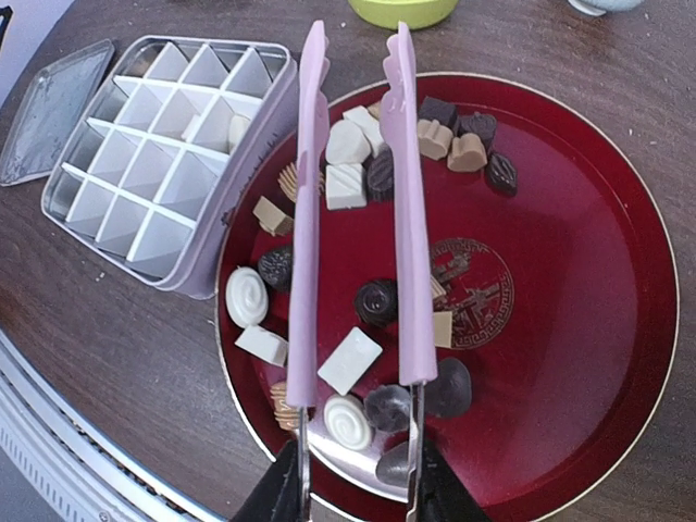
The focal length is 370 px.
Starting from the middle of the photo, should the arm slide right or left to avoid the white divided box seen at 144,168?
Right
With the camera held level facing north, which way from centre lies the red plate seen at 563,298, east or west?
East
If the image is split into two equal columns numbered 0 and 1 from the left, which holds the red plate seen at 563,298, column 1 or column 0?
Column 1
